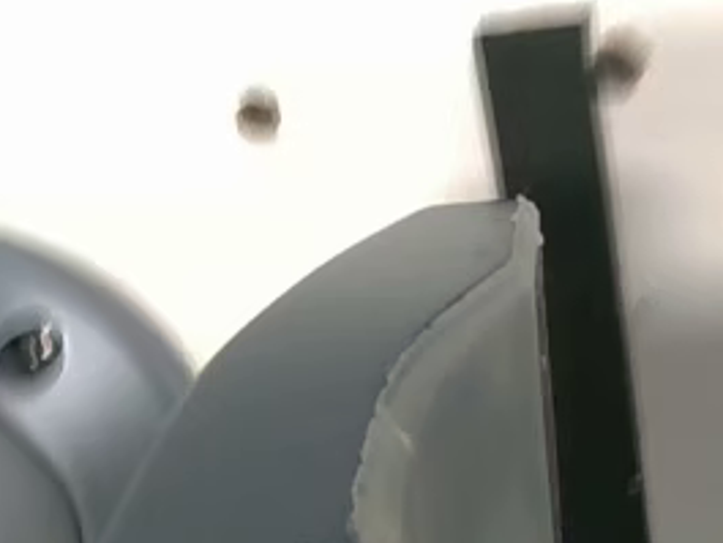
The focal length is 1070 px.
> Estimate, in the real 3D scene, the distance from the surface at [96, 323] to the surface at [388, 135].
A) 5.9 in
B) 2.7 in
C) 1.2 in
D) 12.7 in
B)
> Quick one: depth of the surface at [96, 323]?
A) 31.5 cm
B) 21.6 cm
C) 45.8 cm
B)
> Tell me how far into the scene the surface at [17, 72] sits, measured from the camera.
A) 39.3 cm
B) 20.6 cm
B)
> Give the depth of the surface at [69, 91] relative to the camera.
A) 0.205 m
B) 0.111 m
A)
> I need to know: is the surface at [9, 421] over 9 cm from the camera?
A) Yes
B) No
A)
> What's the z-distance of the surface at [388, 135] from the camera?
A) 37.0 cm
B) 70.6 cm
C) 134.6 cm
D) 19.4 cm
D)
